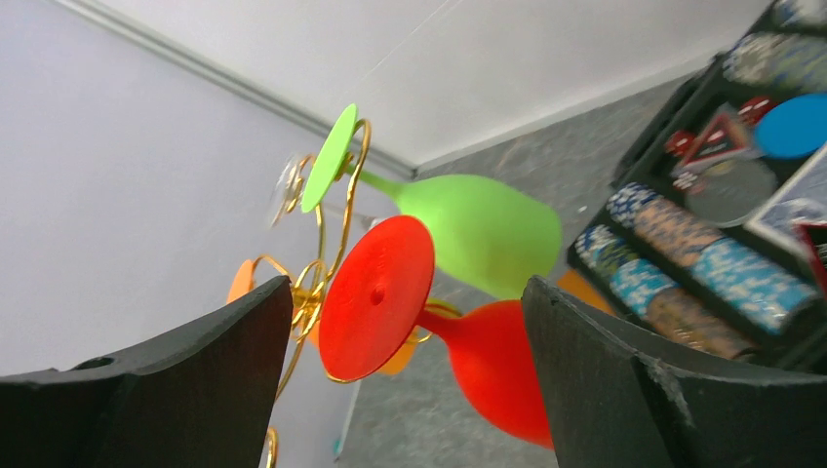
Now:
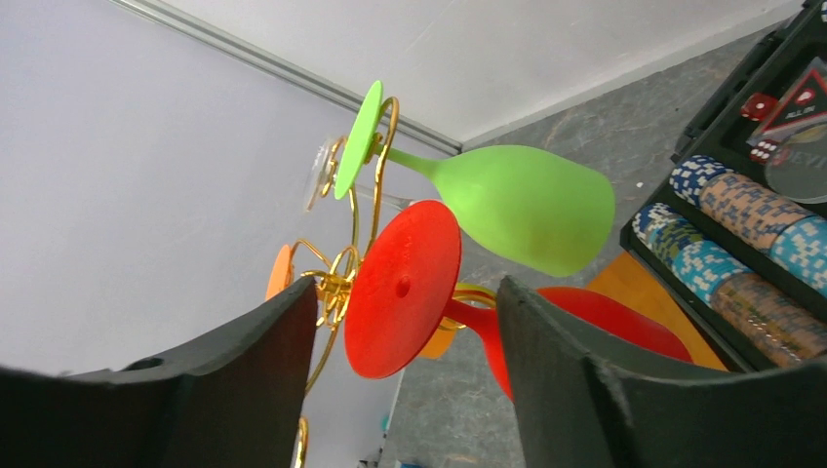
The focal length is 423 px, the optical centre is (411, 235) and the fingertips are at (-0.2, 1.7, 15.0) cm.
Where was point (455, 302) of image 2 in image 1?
[426, 312]
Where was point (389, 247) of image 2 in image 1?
[364, 257]
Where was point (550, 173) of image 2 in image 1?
[504, 201]
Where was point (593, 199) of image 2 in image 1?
[542, 224]
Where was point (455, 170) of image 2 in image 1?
[418, 193]
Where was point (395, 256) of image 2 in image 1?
[370, 267]
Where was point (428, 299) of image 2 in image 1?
[403, 307]
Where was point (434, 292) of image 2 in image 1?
[408, 301]
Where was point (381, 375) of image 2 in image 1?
[356, 377]
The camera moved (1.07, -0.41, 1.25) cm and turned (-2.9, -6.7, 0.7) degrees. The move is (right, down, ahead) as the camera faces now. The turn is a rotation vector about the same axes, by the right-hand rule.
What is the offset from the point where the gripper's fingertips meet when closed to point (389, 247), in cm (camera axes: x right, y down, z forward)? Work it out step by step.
Match in image 1: (364, 257)
Lens distortion: small
Corrected for the turn = (364, 257) rotated by (2.9, 6.7, -0.7) degrees = (414, 236)
Parallax in x = 414 - 389 = 25 px
Pixels from centre = 414 - 411 = 3 px
Depth = (focal length × move right - pixels from centre × move ahead) / parallax = (423 × 1.07 - 3 × 1.25) / 25 = (452.61 - 3.75) / 25 = 448.86 / 25 = 18.0 cm
Right of the camera = (x - centre x) × depth / focal length = (389 - 411) × 18.0 / 423 = -0.9 cm
Down from the camera = (y - centre y) × depth / focal length = (247 - 235) × 18.0 / 423 = 0.5 cm
Offset = (right, down, depth) - fingertips = (-0.9, 0.5, 18.0) - (-0.2, 1.7, 15.0) = (-0.7, -1.2, 3.0) cm
Would closing now pinch that exact spot? no
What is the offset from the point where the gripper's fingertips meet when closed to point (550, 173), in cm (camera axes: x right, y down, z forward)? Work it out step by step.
Match in image 1: (504, 201)
Lens distortion: small
Corrected for the turn = (504, 201) rotated by (2.9, 6.7, -0.7) degrees = (558, 176)
Parallax in x = 558 - 550 = 8 px, too small to triangulate
Depth ≈ 26.4 cm
Right of the camera = (x - centre x) × depth / focal length = (550 - 411) × 26.4 / 423 = 8.7 cm
Down from the camera = (y - centre y) × depth / focal length = (173 - 235) × 26.4 / 423 = -3.9 cm
Offset = (right, down, depth) - fingertips = (8.7, -3.9, 26.4) - (-0.2, 1.7, 15.0) = (8.9, -5.6, 11.4) cm
Would closing now pinch that exact spot? no
